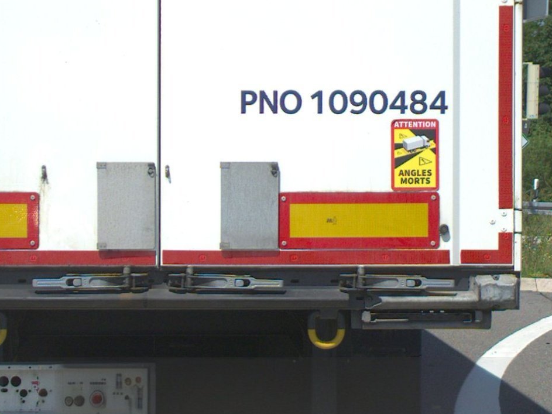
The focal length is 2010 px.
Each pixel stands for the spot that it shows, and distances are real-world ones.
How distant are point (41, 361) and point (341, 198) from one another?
265cm

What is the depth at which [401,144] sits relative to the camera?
743 centimetres

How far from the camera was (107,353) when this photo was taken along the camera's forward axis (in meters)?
10.1

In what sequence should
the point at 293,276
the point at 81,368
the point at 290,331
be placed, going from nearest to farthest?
the point at 293,276 < the point at 290,331 < the point at 81,368

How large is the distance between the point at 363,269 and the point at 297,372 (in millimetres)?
2651

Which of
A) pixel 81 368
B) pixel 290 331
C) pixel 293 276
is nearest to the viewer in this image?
pixel 293 276

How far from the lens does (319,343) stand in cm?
894

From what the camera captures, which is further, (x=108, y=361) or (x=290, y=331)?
(x=108, y=361)

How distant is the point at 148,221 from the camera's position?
7.22 metres

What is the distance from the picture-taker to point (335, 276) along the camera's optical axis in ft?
22.9

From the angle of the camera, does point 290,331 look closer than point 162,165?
No

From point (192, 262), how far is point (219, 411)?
0.64 meters

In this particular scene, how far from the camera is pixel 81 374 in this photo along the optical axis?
9932mm

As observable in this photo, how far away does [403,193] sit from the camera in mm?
7298

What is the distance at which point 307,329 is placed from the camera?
8960 millimetres

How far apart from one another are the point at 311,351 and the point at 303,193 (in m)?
2.23

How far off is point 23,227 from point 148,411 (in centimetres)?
86

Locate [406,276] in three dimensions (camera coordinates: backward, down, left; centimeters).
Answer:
(-699, 24, -45)

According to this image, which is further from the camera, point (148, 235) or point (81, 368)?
point (81, 368)

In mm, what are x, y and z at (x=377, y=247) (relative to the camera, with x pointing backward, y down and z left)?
(-7009, 139, -354)

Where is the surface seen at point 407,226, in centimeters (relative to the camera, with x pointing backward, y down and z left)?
(-698, 7, -45)

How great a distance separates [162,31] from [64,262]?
98 cm

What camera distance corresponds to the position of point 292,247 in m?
7.02
